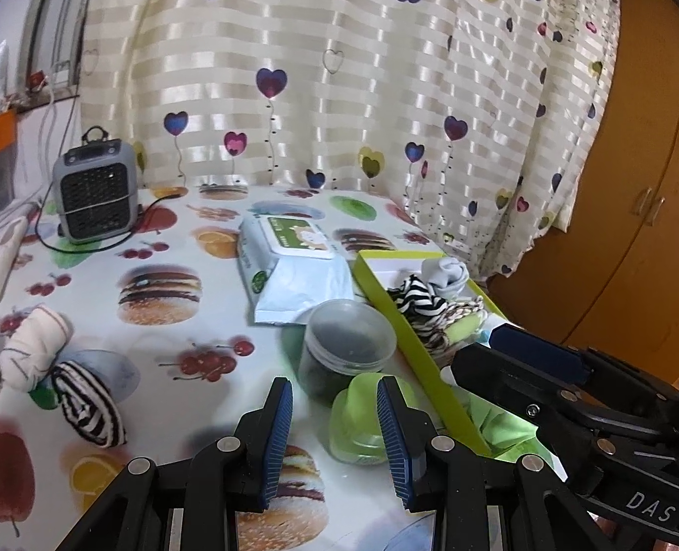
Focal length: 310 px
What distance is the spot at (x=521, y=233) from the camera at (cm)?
~86.6 cm
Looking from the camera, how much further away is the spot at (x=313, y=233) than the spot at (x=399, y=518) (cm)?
~16.1 cm
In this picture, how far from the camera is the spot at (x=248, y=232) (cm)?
~32.6 cm
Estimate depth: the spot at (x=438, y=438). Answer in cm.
~7.5 cm
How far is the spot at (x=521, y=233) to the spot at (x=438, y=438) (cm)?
~99.2 cm
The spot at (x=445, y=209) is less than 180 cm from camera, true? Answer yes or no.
Yes
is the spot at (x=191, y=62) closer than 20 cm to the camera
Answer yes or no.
No
